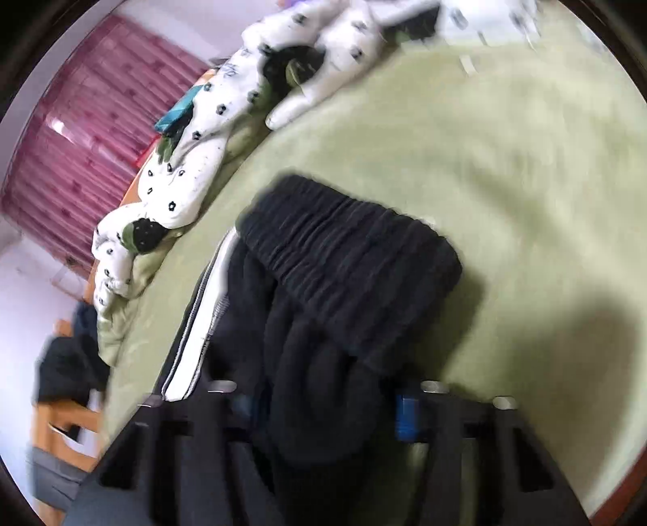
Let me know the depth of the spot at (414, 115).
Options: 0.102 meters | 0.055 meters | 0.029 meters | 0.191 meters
0.191 meters
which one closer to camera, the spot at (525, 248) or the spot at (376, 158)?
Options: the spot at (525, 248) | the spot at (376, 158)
the spot at (525, 248)
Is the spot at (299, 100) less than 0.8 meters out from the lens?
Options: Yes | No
Yes
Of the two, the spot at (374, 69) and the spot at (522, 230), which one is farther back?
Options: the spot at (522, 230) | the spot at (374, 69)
the spot at (374, 69)
